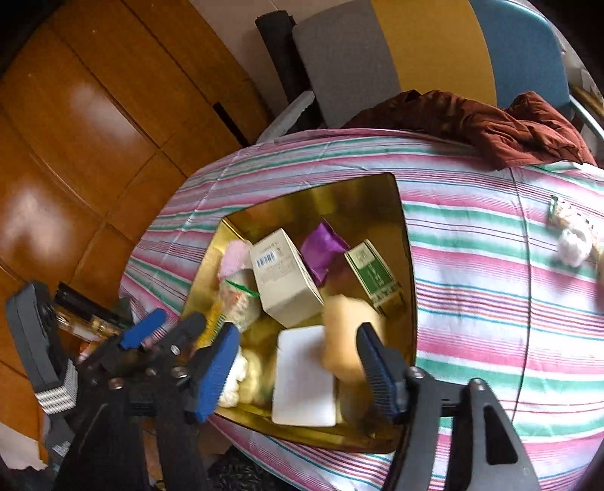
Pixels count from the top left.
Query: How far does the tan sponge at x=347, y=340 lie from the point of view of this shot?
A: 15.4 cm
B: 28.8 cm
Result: A
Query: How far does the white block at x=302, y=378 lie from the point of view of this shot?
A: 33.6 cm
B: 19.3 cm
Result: B
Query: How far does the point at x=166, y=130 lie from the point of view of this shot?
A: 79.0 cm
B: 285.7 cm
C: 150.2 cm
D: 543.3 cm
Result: A
